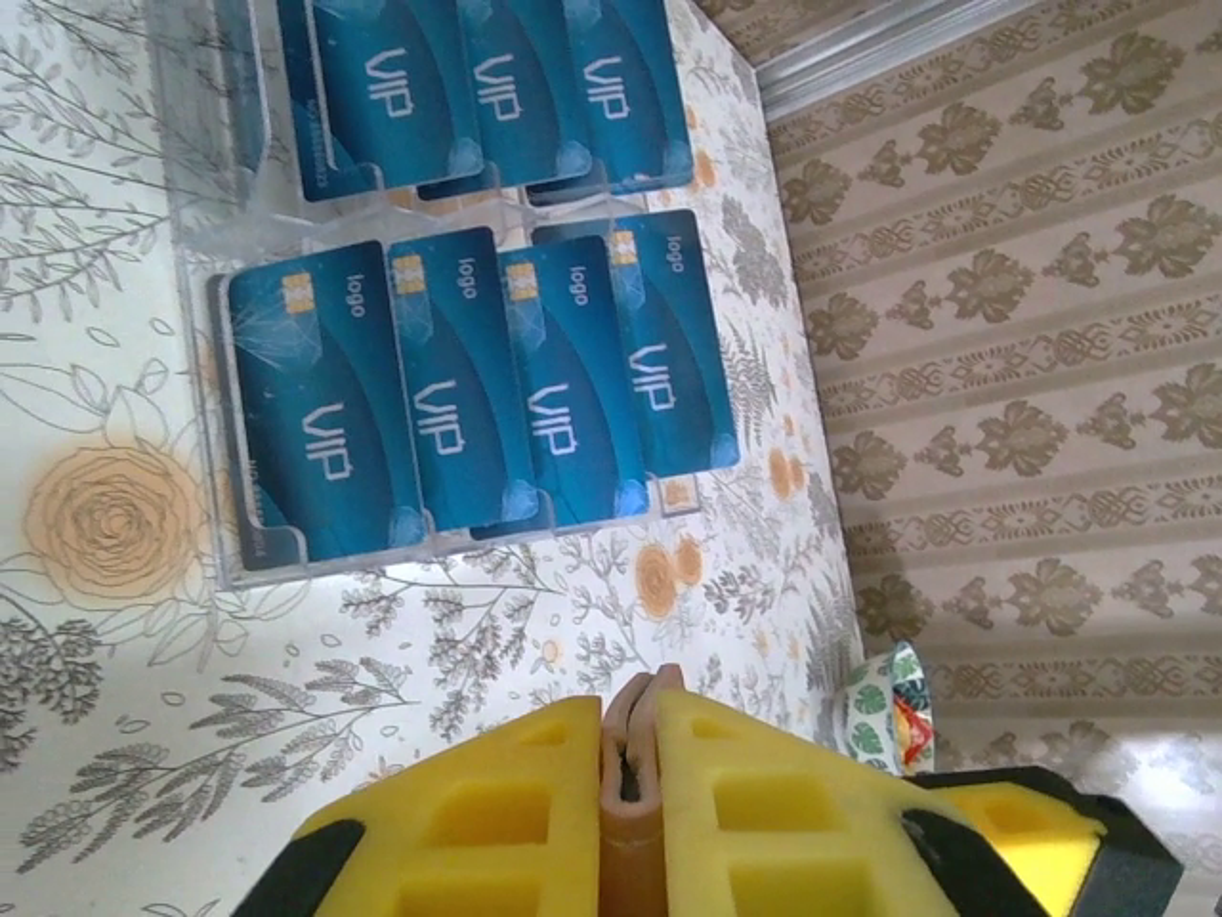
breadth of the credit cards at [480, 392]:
3.1 centimeters
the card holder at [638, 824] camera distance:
6.8 centimeters
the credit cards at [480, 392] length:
8.6 centimeters
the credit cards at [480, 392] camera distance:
21.3 centimeters
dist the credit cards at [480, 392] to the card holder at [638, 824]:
16.0 centimeters
